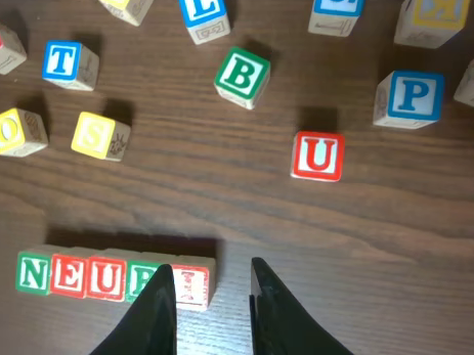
> If a gripper meant to grasp the rightmost of the red-edged cube at (x=318, y=149) or the yellow cube at (x=17, y=136) in the image slipped onto the other one, which did it end up grasping?
the yellow cube
> If the gripper were lined up over the block at (x=243, y=75) but meant to reach the red-edged cube at (x=318, y=149), which way should it shift in the image, right or left?
right
> If a tool sweeps the yellow cube at (x=17, y=136) rightward in the camera image, does the yellow cube at (x=17, y=136) get closer to the block at (x=243, y=75)?
yes
